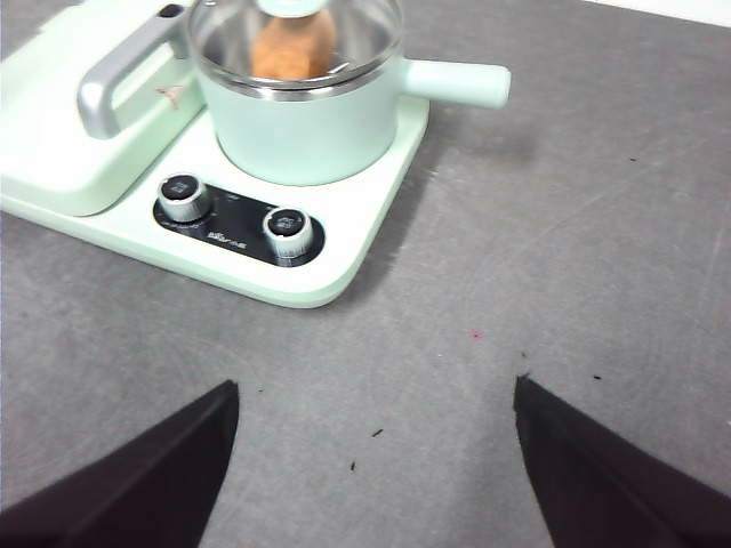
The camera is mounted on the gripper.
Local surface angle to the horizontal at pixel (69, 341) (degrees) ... 0
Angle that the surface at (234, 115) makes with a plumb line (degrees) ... 0
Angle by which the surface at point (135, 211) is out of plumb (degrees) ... 88
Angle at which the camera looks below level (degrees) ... 56
